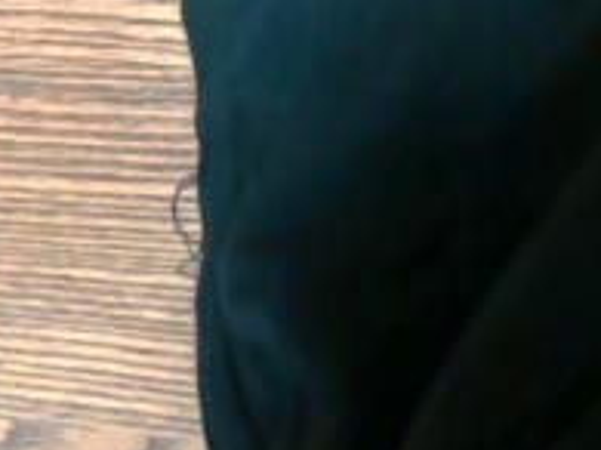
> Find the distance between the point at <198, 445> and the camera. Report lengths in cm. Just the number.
24.8
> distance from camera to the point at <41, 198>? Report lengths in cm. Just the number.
24.4
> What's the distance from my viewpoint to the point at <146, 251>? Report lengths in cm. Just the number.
23.8
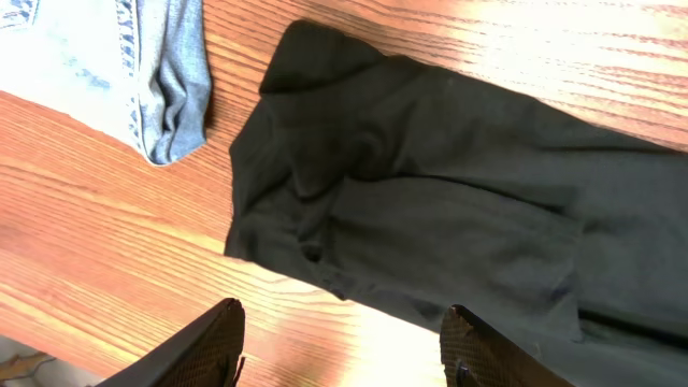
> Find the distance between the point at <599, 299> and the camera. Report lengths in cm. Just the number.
25.6
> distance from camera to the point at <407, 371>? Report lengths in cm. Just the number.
32.1
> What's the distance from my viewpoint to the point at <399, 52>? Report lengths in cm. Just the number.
21.6
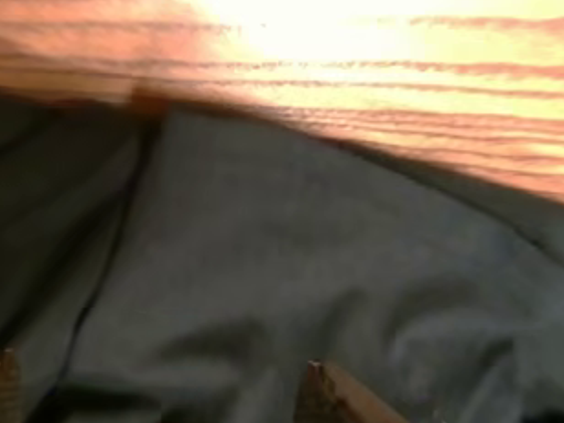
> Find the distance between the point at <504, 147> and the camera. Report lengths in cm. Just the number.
23.1
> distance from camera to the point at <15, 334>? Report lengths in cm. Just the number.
20.6
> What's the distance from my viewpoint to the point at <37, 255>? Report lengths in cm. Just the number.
20.0
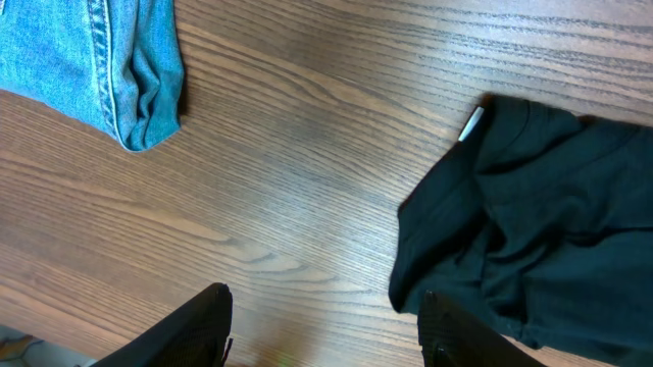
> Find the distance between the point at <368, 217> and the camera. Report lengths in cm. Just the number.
26.7
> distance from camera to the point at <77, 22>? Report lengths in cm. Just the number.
20.2
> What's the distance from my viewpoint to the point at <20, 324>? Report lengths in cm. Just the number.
40.8
